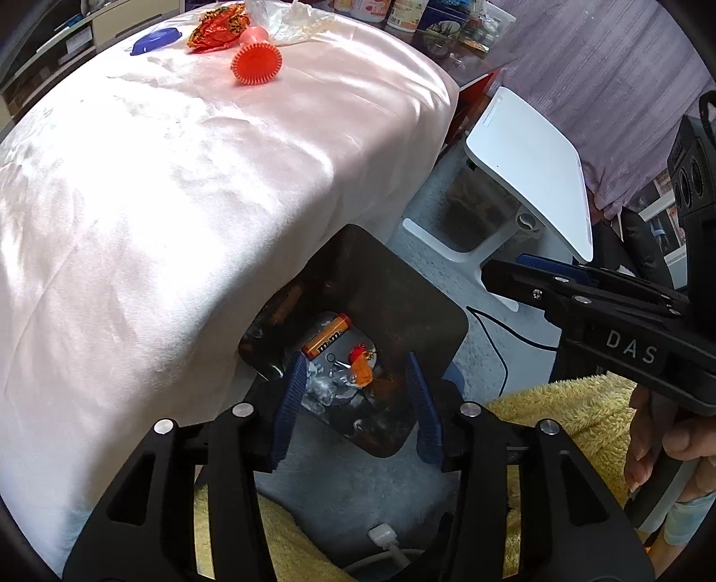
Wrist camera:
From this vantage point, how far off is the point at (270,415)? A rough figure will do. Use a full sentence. The distance from the camera to the point at (270,415) is 3 in.
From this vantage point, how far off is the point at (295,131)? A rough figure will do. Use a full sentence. The distance from the camera to the point at (295,131) is 6 in.
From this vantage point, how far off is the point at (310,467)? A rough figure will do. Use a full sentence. The distance from the camera to the point at (310,467) is 16 in.
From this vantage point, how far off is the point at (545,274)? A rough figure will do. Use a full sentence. The distance from the camera to the point at (545,274) is 4 in.
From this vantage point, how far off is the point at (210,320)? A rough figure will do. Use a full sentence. The distance from the camera to the point at (210,320) is 4 in.
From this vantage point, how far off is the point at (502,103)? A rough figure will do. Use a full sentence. The distance from the camera to the point at (502,103) is 21 in.
